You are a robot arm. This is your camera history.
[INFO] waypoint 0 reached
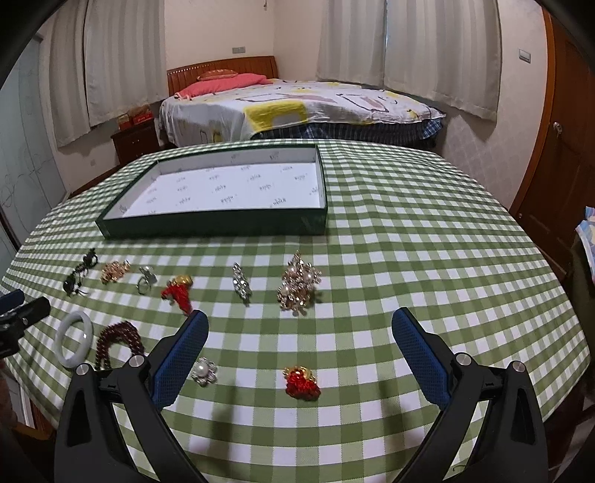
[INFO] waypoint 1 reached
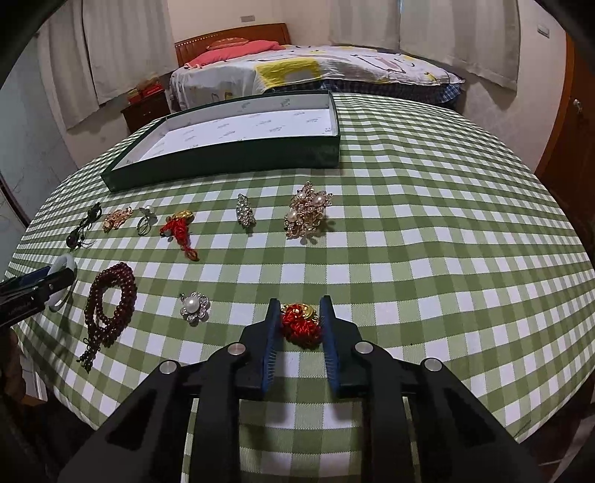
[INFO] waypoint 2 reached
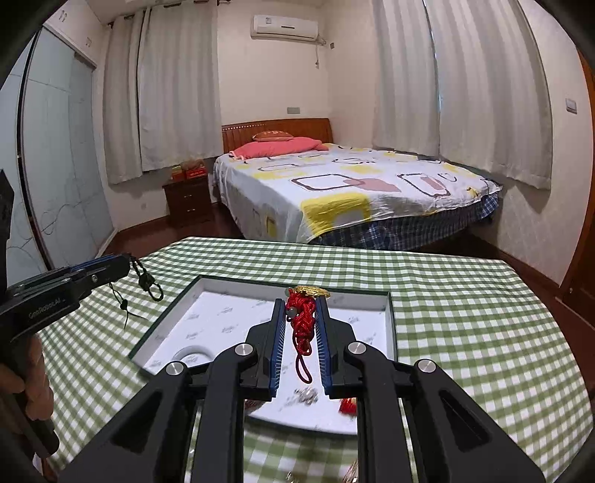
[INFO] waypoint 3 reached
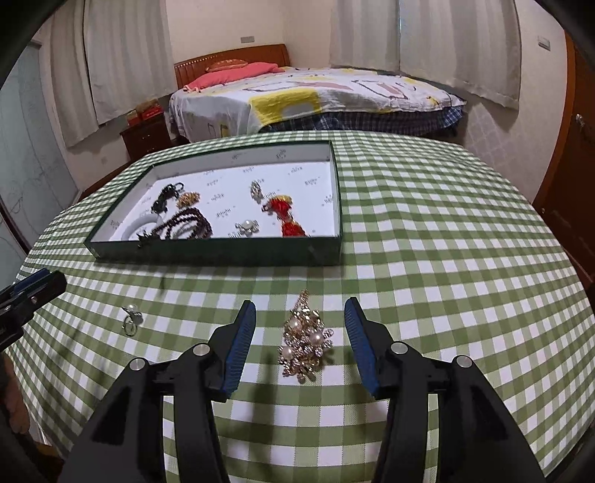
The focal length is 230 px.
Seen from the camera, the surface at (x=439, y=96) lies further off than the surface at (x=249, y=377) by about 0.775 metres.
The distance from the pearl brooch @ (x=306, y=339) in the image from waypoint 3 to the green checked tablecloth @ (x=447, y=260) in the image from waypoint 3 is 0.152 metres.
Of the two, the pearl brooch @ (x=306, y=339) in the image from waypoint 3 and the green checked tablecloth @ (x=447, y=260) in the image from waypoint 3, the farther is the green checked tablecloth.
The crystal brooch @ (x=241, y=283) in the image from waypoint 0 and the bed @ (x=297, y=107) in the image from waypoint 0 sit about 0.656 metres from each other.
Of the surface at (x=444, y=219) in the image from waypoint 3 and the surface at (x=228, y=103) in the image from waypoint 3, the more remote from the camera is the surface at (x=228, y=103) in the image from waypoint 3.
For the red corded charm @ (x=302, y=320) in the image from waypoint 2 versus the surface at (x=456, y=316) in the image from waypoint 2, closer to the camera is the red corded charm @ (x=302, y=320) in the image from waypoint 2.
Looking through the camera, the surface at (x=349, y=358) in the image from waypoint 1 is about 0.075 metres away.
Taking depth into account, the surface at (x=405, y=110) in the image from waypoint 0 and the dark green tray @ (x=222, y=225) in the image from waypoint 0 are 1.272 metres apart.
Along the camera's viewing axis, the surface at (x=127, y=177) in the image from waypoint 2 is 1.777 metres out.
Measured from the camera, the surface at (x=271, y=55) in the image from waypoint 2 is 1.993 metres away.
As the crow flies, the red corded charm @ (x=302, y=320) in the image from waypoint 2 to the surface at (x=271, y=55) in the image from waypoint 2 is 3.033 metres.
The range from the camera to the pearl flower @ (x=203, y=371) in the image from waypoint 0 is 0.135 metres.
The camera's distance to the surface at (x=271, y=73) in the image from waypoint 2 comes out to 2.108 metres.
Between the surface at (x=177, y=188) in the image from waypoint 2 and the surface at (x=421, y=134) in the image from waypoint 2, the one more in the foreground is the surface at (x=421, y=134) in the image from waypoint 2.
